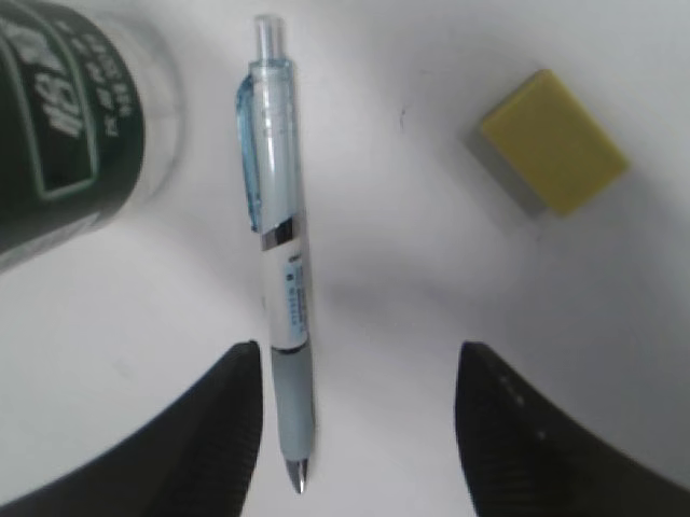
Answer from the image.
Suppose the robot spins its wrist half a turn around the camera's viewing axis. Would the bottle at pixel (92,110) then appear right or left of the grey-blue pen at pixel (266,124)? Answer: right
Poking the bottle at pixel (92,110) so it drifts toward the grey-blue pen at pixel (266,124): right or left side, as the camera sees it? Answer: left
